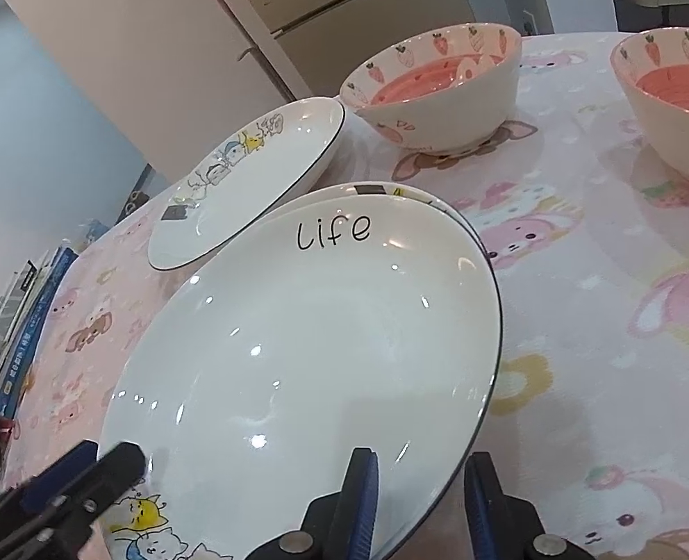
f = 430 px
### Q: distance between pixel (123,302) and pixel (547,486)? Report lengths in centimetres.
40.7

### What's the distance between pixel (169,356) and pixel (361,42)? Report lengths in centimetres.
111.7

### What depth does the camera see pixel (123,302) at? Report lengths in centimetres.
39.6

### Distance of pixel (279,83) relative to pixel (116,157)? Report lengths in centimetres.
245.5

